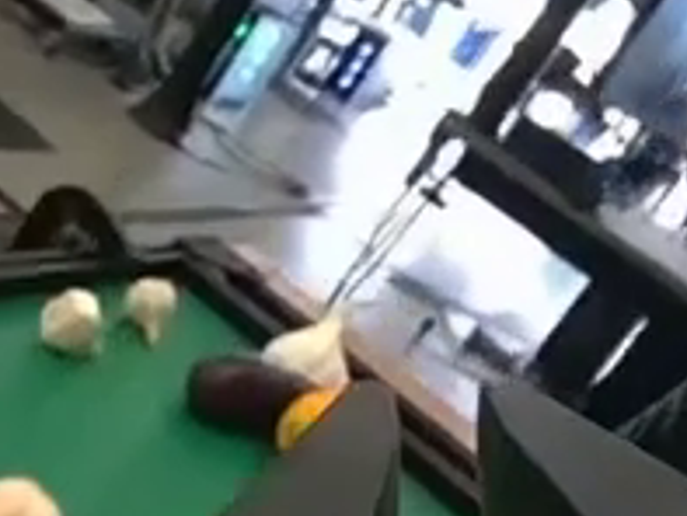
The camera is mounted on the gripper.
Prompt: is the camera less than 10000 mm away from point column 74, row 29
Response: yes

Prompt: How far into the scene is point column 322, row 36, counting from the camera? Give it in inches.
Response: 194.9

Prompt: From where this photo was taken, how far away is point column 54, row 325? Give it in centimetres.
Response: 63.0

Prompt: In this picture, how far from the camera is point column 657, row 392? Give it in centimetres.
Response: 137.5

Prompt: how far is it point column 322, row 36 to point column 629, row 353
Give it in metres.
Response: 3.749

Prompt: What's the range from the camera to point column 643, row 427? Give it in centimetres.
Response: 72.8

